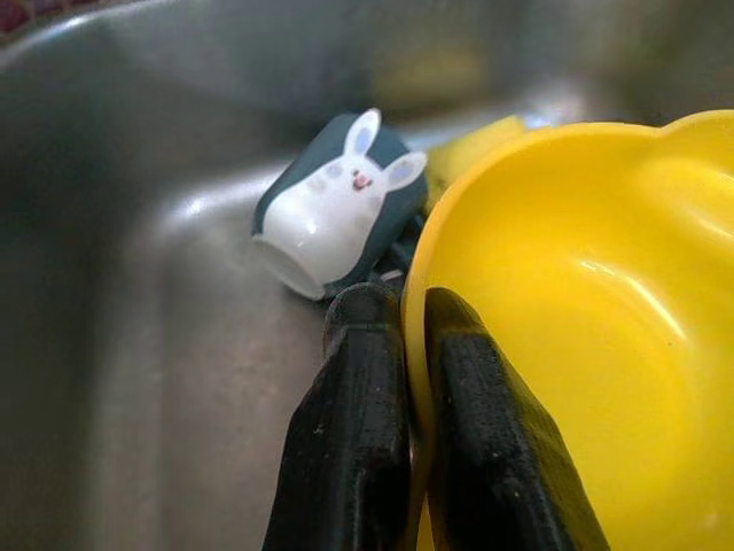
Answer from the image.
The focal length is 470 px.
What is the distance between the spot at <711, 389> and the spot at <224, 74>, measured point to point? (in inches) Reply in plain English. A straight line from the spot at <711, 389> to the spot at <224, 74> would be 11.0 in long.
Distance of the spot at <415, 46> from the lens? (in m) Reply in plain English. The spot at <415, 46> sits 0.285 m from the camera.
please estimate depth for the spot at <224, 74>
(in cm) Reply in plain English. The estimated depth of the spot at <224, 74> from the camera is 27.2 cm.
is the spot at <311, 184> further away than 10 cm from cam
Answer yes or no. yes
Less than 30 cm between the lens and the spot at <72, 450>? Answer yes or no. yes
